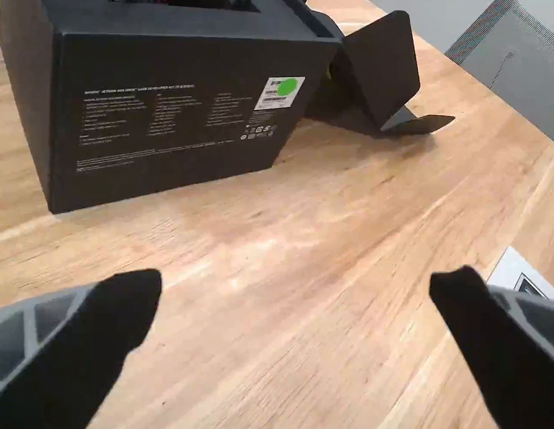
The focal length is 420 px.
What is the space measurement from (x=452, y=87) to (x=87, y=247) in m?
0.732

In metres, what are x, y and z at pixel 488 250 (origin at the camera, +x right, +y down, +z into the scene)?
(0.255, 0.047, 0.490)

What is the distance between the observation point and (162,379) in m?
0.270

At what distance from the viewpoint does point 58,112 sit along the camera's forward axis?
0.233 metres

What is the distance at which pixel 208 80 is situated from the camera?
27.6cm

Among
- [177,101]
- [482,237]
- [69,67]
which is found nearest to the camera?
[69,67]

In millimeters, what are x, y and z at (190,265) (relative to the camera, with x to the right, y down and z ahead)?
(-67, 39, 327)

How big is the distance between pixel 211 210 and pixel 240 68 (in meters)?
0.133

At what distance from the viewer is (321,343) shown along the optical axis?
0.329 m

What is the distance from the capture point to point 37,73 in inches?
9.59

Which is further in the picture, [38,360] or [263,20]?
[263,20]

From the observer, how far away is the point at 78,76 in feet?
0.723

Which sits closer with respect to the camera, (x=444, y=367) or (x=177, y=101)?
(x=177, y=101)

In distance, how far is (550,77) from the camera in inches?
34.17

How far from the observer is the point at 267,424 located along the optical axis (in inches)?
10.91

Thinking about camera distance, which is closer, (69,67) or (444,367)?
(69,67)

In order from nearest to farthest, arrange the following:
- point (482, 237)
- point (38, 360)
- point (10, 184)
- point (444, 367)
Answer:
point (38, 360) → point (10, 184) → point (444, 367) → point (482, 237)

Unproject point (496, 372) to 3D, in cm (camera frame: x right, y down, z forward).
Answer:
(4.4, 3.2, 8.2)

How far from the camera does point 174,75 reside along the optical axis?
10.10 inches

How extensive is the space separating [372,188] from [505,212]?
0.230 meters

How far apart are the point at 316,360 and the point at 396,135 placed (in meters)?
0.358

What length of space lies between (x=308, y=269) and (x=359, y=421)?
0.411ft

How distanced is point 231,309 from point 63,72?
7.72 inches
